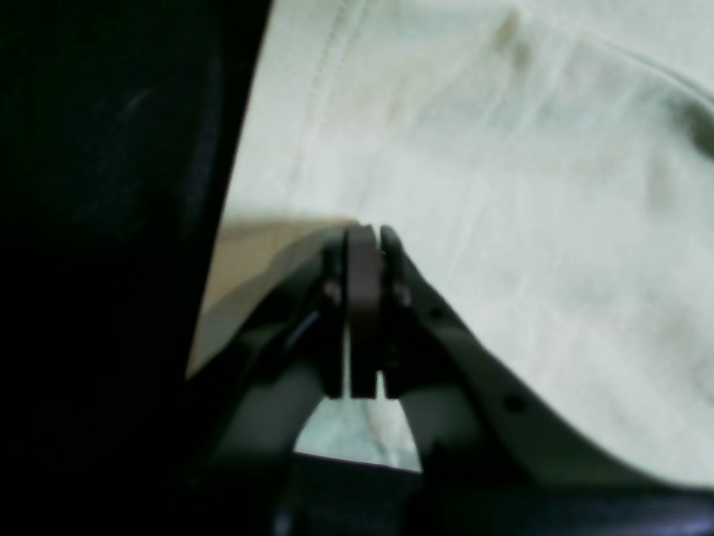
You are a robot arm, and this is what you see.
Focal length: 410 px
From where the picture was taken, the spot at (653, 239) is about 134 millimetres away.
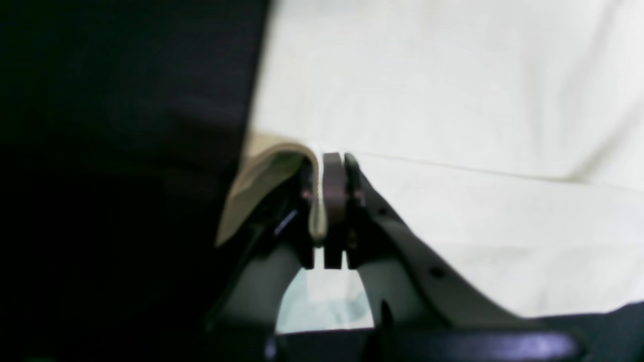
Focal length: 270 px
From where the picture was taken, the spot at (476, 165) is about 157 millimetres away.
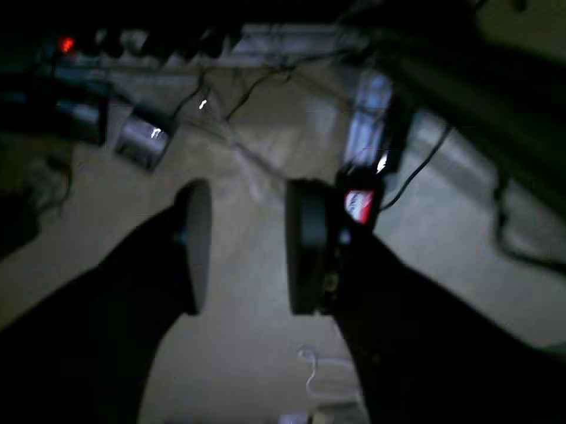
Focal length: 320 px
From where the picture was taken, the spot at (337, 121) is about 623 millimetres away.
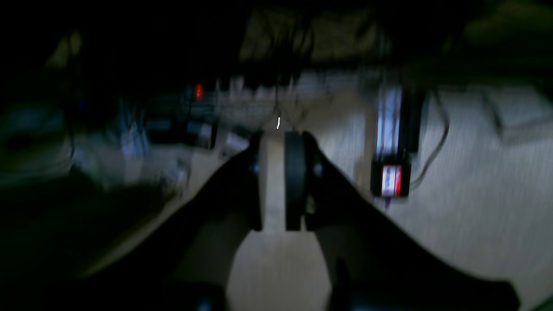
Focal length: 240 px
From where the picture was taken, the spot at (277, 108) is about 696 millimetres away.
